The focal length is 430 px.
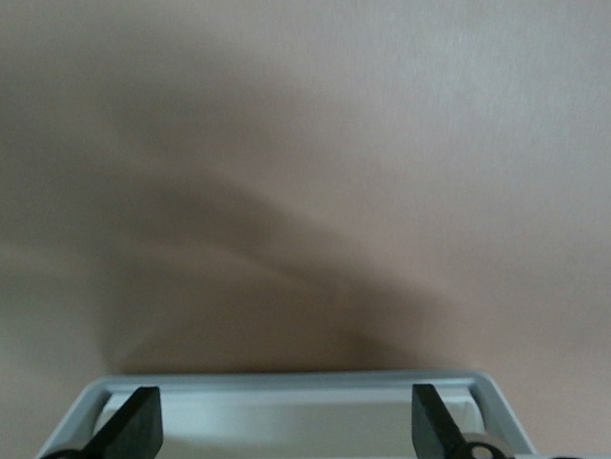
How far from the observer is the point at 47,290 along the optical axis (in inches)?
11.33

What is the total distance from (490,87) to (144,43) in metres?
0.187

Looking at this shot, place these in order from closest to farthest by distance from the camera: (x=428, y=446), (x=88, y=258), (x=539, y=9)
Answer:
(x=428, y=446) < (x=539, y=9) < (x=88, y=258)

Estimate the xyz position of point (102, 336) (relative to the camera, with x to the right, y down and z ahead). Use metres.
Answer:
(-0.143, 0.076, 0.302)

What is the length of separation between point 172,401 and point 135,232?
0.119m

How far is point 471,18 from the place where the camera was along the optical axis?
216 mm

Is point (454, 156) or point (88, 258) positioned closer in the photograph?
point (454, 156)

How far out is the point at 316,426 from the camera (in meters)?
0.294

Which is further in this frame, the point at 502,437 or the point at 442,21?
the point at 502,437

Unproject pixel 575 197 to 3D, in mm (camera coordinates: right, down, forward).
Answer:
(163, -20, 251)

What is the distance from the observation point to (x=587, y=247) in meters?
0.264

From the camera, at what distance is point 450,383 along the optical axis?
0.963ft

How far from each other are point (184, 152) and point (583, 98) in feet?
0.739

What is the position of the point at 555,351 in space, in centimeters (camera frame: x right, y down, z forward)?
(17.9, 8.7, 29.6)

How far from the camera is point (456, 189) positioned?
25.2 cm

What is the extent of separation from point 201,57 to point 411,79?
0.113 metres

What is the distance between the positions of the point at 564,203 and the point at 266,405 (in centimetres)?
23.1

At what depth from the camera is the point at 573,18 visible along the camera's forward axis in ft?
0.703

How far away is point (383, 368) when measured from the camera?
12.08 inches

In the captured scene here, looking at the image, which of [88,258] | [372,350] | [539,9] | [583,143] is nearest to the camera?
[539,9]

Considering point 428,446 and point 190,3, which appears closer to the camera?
point 428,446

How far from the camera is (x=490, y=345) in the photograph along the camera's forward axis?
296 mm

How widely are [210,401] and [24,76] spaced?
0.226 metres
